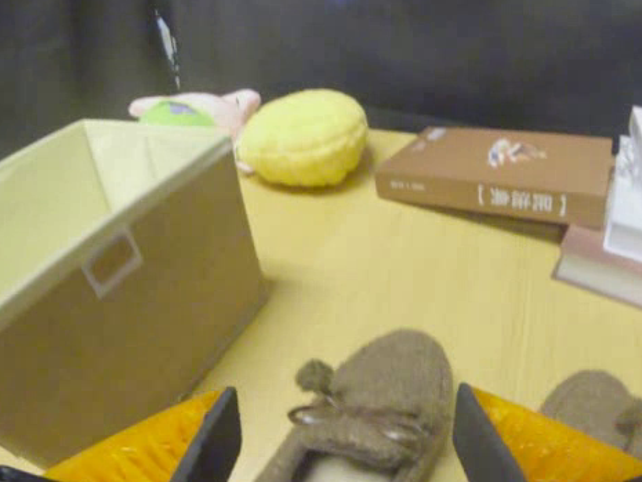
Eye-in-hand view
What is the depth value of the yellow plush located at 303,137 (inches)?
20.7 inches
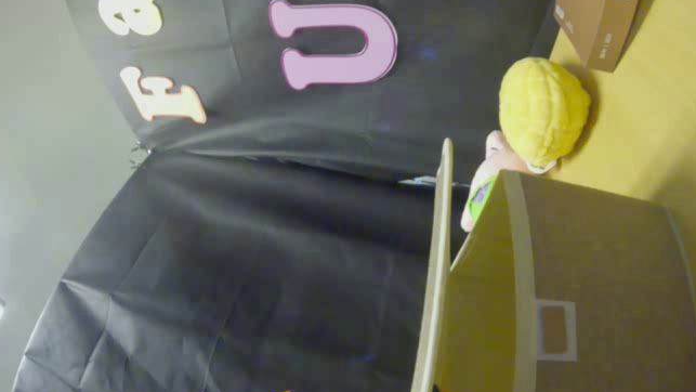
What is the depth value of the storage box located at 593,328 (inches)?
5.8 inches
